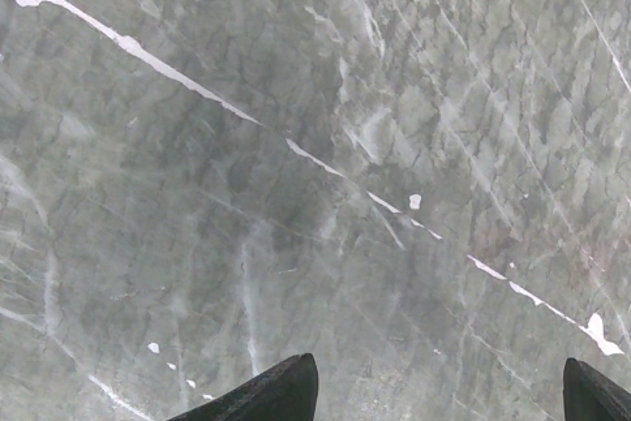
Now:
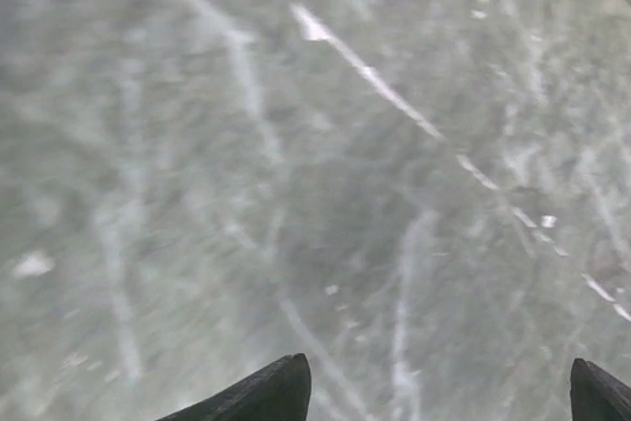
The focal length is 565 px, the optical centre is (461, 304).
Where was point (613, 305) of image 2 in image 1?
[507, 283]
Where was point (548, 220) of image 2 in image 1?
[414, 201]
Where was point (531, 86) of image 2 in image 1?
[363, 30]
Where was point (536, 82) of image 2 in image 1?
[369, 24]
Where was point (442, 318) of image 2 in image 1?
[307, 347]
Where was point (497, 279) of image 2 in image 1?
[365, 285]
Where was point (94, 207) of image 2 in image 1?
out of view
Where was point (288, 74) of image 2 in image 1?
[4, 64]
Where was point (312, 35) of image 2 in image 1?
out of view
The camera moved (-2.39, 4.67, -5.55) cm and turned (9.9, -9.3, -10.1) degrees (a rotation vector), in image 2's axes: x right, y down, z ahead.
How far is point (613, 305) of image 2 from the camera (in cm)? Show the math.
In image 1: (507, 283)
Lens distortion: small
With the camera's turn undone = (507, 283) rotated by (-9.9, 9.3, 10.1) degrees = (596, 399)
Disparity in y = 399 - 305 = 94 px
Pixels from centre = 399 - 304 = 95 px
Depth = (focal length · move down - pixels from centre · move ahead) / disparity = (565 · 4.67 - 95 · (-5.55)) / 94 = (2638.55 - (-527.25)) / 94 = 3165.8 / 94 = 33.7 cm
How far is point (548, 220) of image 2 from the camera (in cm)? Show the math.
In image 1: (414, 201)
Lens distortion: small
With the camera's turn undone = (414, 201) rotated by (-9.9, 9.3, 10.1) degrees = (516, 301)
Disparity in y = 301 - 220 = 81 px
Pixels from centre = 301 - 304 = -3 px
Depth = (focal length · move down - pixels from centre · move ahead) / disparity = (565 · 4.67 - (-3) · (-5.55)) / 81 = (2638.55 - 16.65) / 81 = 2621.9 / 81 = 32.4 cm
